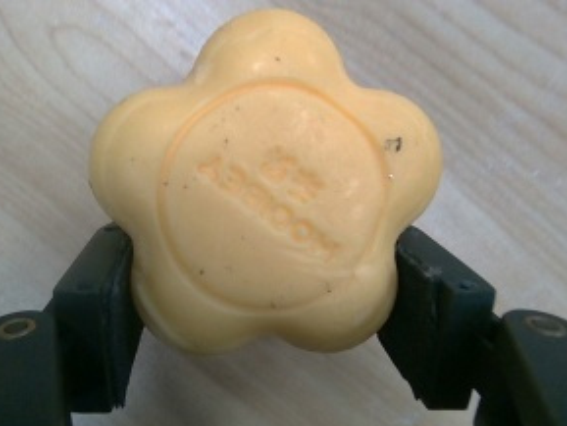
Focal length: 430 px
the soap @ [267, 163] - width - 59 mm
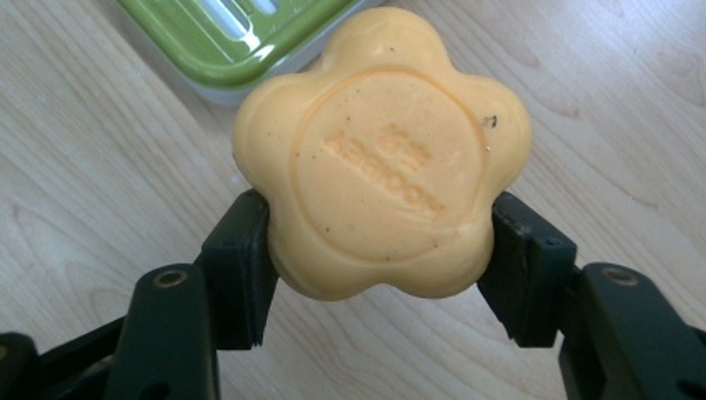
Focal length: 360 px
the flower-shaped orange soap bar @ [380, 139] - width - 58 mm
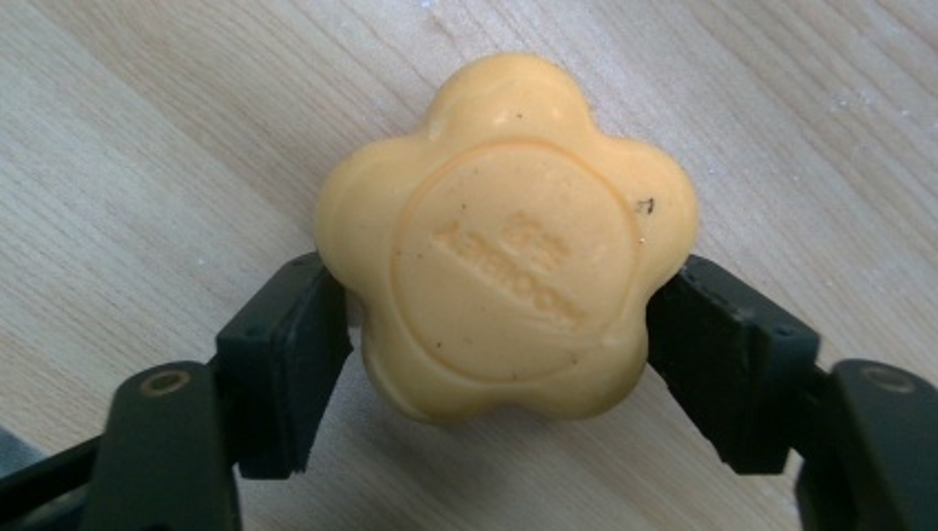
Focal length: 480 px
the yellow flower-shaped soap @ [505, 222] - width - 55 mm
